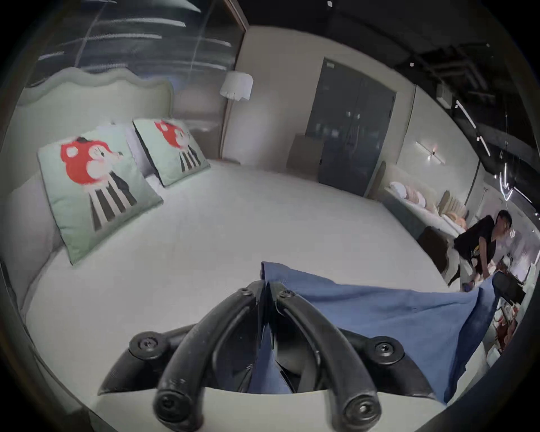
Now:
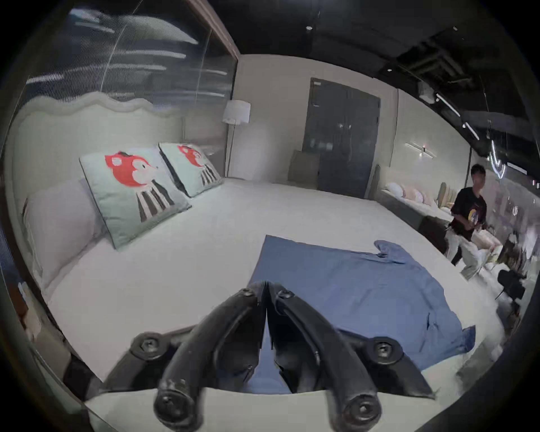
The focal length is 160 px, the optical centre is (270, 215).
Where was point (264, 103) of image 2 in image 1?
[269, 79]
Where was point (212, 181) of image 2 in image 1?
[195, 166]
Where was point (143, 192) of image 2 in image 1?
[97, 191]
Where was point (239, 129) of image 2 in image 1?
[238, 105]
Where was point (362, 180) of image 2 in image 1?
[365, 174]
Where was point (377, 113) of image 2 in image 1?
[390, 107]
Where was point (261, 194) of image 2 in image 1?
[251, 185]
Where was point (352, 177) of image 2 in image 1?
[355, 169]
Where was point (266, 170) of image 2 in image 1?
[264, 152]
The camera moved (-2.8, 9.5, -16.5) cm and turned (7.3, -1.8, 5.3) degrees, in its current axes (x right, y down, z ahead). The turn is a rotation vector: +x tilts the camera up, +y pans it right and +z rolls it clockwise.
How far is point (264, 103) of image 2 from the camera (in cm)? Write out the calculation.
Match in image 1: (269, 79)
Lens distortion: too large to triangulate
Depth ≈ 237.9 cm
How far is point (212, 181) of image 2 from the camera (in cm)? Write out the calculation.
Match in image 1: (195, 166)
Lens distortion: too large to triangulate
Depth ≈ 101.4 cm
